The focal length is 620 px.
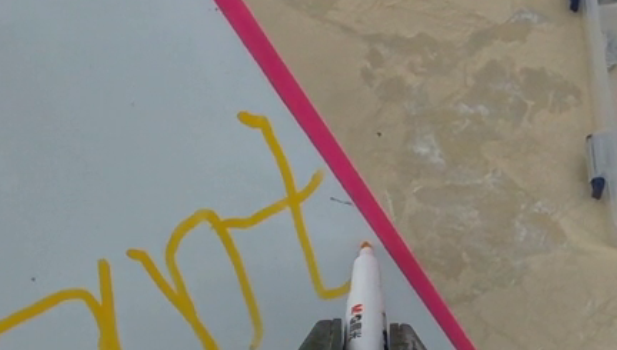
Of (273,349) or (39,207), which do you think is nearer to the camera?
(39,207)

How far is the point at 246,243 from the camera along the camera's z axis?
17.0 cm

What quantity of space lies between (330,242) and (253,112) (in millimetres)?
43

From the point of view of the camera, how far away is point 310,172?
169mm

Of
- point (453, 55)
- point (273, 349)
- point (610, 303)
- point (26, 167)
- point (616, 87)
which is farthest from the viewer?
point (453, 55)

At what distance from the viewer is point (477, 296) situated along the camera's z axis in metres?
0.300

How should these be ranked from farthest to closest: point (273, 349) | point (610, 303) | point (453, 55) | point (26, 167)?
point (453, 55) → point (610, 303) → point (273, 349) → point (26, 167)

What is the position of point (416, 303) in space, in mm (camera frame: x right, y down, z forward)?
(34, 40, 190)

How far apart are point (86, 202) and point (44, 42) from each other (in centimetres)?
3.8

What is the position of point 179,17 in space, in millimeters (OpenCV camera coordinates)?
(-29, -36, 151)

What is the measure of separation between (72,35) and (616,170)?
23.5 cm

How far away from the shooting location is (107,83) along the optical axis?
0.496 feet

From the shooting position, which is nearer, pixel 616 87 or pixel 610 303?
pixel 610 303

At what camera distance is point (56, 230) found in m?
0.157

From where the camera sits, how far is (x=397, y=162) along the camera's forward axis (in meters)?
0.344

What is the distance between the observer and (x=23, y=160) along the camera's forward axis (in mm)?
151

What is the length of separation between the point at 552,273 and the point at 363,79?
0.518ft

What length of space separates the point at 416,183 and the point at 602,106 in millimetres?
103

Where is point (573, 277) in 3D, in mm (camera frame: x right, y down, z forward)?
(131, 50, 291)

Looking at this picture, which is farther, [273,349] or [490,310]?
[490,310]

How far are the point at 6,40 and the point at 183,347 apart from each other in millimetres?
88

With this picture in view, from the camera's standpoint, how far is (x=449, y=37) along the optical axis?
370mm

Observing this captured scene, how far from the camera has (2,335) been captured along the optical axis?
16.1cm
